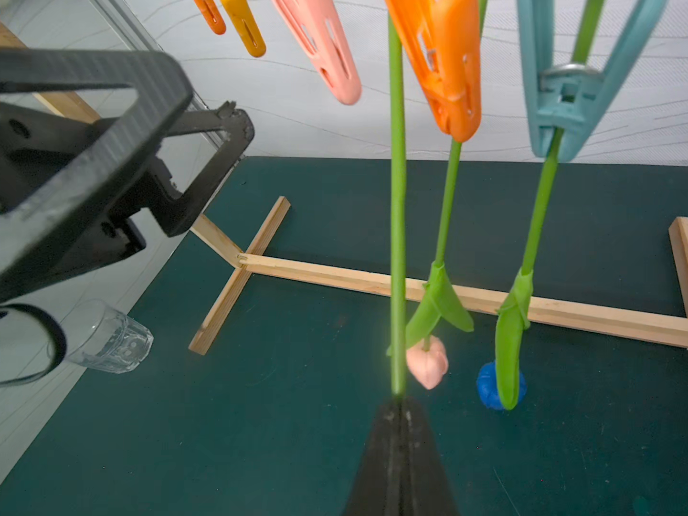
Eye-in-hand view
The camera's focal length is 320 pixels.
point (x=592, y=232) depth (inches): 15
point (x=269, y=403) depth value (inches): 17
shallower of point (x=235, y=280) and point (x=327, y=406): point (x=327, y=406)
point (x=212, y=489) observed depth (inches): 16
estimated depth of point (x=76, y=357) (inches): 20
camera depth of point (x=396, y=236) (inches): 4
